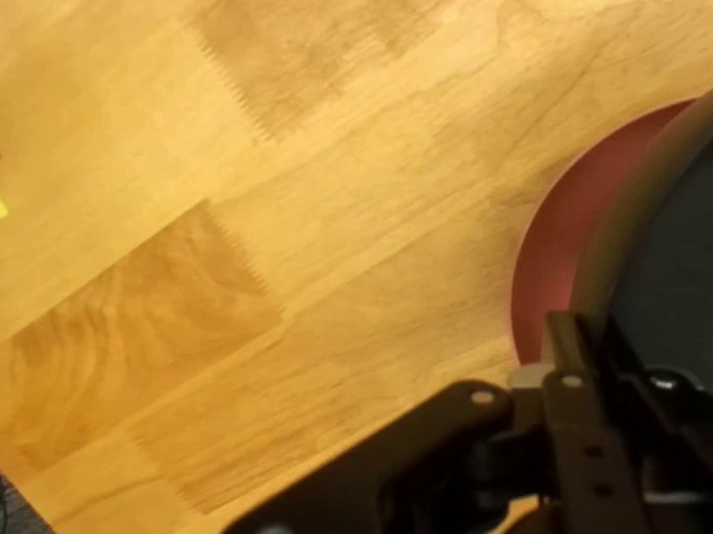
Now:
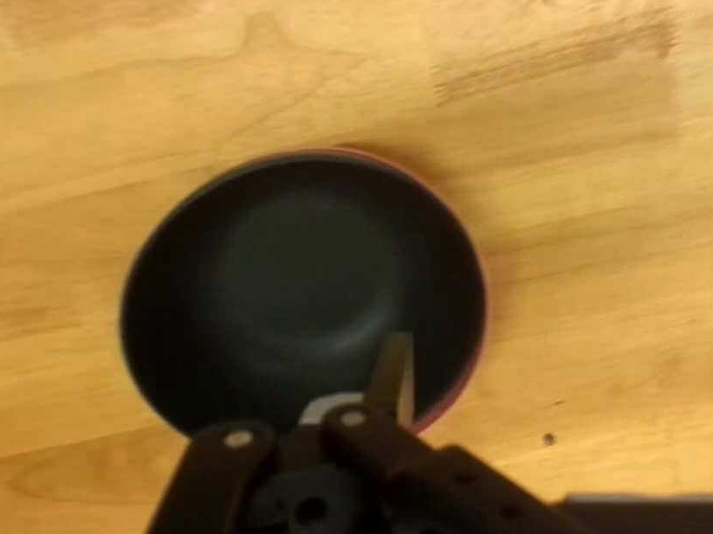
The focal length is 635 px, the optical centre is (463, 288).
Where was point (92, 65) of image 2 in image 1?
[345, 127]
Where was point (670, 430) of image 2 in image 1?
out of view
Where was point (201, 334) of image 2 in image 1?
hidden
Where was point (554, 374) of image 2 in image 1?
out of view
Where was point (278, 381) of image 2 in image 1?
hidden
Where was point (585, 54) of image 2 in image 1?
out of view
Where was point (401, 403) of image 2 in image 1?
on the gripper
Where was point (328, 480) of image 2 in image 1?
on the gripper
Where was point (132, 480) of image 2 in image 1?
out of view
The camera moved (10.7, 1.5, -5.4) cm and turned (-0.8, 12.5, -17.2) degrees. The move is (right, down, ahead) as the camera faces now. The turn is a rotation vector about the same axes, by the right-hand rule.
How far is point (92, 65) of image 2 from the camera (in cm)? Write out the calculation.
Same point in image 1: (345, 127)
Lens distortion: small
Without the rotation = (345, 127) rotated by (0.8, -12.5, 17.2) degrees = (254, 57)
Shift in x = 254 - 92 = 162 px
Pixels from centre = 254 - 463 = -209 px
Depth = (focal length · move right - pixels from centre · move ahead) / shift = (635 · 10.7 - (-209) · (-5.4)) / 162 = (6794.5 - 1128.6) / 162 = 5665.9 / 162 = 35.0 cm
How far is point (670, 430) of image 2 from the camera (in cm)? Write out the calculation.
Same point in image 1: out of view, so can't triangulate
Depth ≈ 42.4 cm
